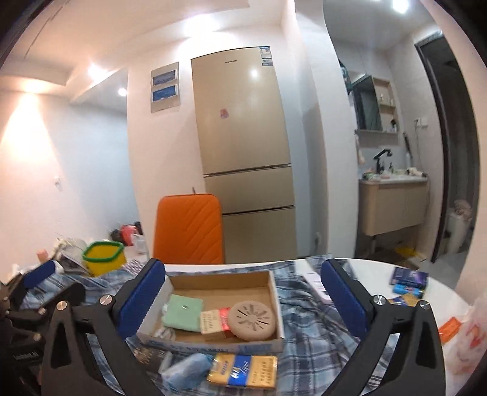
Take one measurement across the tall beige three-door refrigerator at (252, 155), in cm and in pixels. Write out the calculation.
Real size ≈ 51.0 cm
Opposite edges: (202, 162), (289, 150)
Size in the image = √((289 − 202)² + (162 − 150)²) = 88 px
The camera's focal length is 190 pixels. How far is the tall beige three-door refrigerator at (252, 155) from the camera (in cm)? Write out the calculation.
Depth = focal length × real size ÷ size in the image = 190 × 51.0 ÷ 88 = 110.1 cm
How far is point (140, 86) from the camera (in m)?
1.420
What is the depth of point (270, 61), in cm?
89.5
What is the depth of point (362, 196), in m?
1.174
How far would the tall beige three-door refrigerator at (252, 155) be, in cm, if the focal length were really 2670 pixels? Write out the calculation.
Depth = focal length × real size ÷ size in the image = 2670 × 51.0 ÷ 88 = 1547.4 cm
